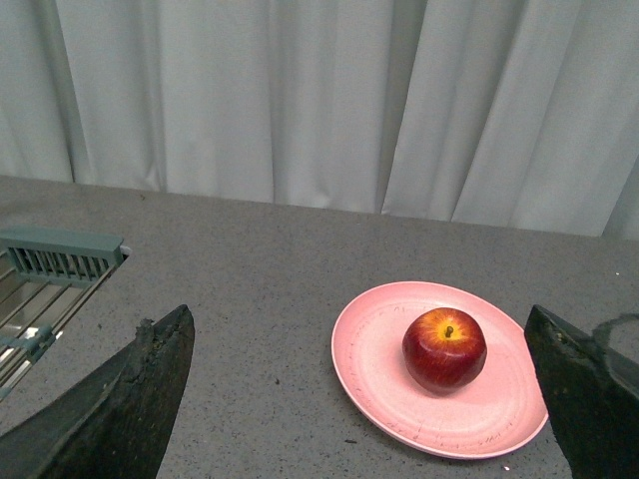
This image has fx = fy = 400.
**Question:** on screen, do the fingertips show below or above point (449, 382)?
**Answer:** The fingertips appear above point (449, 382) in the shot.

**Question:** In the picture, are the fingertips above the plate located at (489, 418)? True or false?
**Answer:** True.

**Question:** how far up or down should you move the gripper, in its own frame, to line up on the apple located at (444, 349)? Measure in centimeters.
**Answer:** The gripper should go 20.5 cm down.

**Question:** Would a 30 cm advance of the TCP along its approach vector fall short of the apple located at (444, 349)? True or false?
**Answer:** false

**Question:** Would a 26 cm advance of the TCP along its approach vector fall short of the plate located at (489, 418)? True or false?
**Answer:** false

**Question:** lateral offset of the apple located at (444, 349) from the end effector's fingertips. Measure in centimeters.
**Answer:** About 10.8 cm to the right.

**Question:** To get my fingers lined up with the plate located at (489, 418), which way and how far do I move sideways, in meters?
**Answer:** 0.158 m to the right or so.

